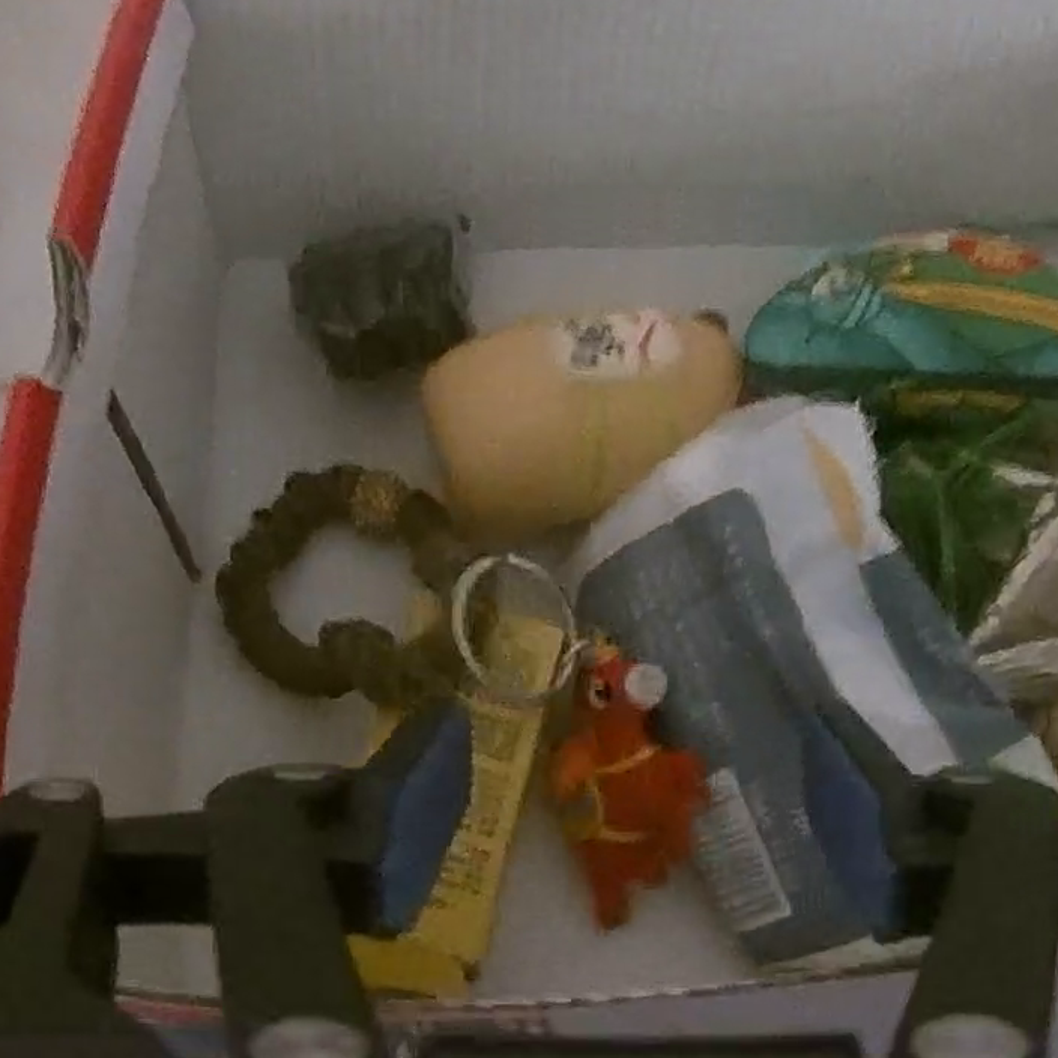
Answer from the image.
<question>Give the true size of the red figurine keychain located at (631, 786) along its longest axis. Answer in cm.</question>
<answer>I'd guess 5 cm.</answer>
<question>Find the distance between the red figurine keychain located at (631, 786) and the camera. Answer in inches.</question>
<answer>8 in, roughly.</answer>
